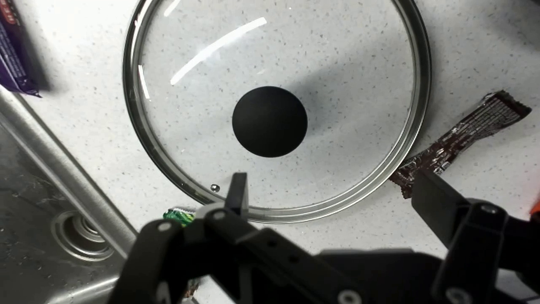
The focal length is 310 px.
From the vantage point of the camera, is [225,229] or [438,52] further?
[438,52]

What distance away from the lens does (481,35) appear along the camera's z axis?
26.2 cm

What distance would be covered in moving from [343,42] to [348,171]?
131 millimetres

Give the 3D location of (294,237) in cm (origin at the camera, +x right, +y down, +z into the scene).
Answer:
(2.6, 10.7, 37.0)

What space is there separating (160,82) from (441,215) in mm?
259

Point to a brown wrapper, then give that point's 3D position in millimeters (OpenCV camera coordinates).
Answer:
(451, 143), at (160, -4, 276)

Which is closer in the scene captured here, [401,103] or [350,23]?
[350,23]

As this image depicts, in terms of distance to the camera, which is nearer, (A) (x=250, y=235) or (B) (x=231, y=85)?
(A) (x=250, y=235)

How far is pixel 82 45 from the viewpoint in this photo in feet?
0.931

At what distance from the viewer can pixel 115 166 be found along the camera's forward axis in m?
0.340

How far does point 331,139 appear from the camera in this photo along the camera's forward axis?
12.26 inches

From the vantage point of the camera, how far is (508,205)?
0.335 metres

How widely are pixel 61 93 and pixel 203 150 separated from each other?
149 millimetres

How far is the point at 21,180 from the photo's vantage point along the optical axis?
0.515m

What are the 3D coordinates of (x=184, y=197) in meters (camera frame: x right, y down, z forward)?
(-0.102, 0.057, 0.353)

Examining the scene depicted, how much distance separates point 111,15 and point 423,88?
28.6 cm

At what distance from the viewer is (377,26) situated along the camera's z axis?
264 mm

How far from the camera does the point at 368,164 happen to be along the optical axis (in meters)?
0.322
